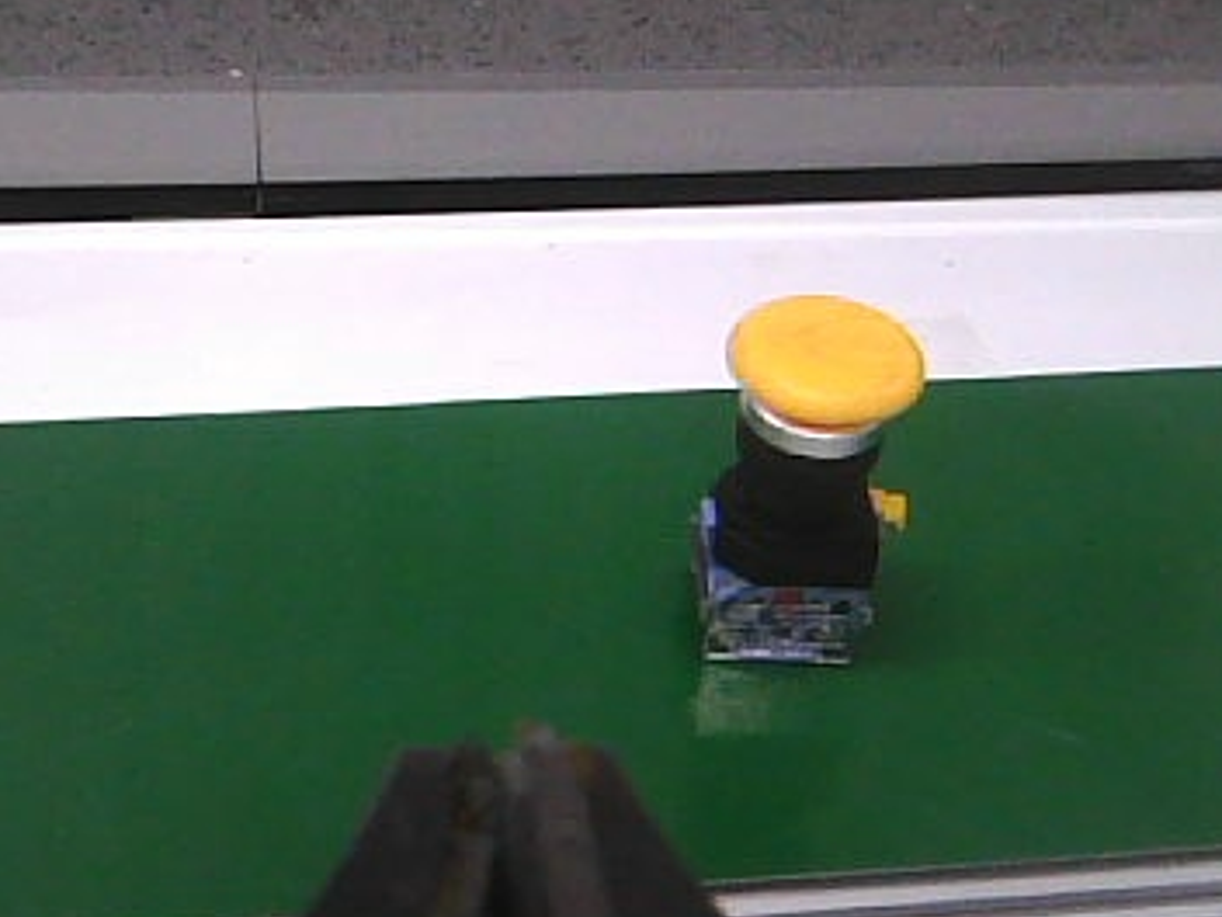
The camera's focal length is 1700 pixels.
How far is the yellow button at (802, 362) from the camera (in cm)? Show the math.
True span ≈ 3.5 cm
Opposite edges: (730, 362), (921, 362)
Span in pixels = 921 - 730 = 191 px
Distance from the camera = focal length · true span / span in pixels = 1700 · 3.5 / 191 = 31.2 cm
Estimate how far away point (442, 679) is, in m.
0.356
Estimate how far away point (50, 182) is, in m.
0.599
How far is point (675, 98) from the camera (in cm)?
60.3
